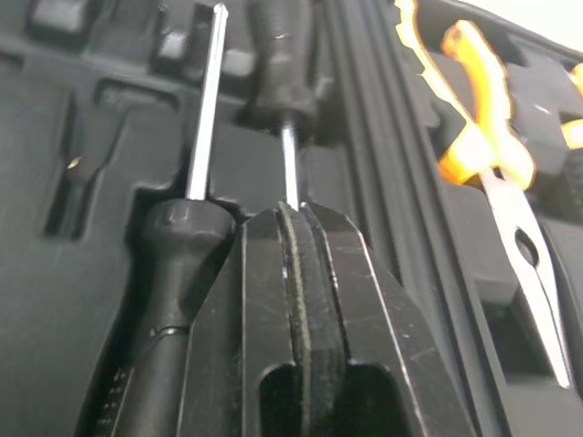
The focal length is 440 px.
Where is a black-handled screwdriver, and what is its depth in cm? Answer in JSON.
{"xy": [186, 233], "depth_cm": 9.3}
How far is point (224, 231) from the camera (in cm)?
9.7
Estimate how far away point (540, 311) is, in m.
0.11
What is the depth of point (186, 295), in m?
0.08
